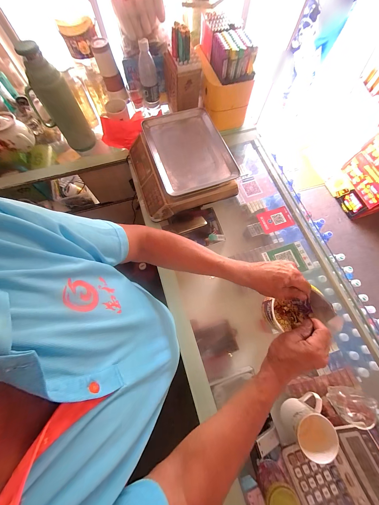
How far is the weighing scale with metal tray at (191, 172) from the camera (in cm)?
62.3
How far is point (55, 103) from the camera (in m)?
0.57
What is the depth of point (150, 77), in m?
0.66
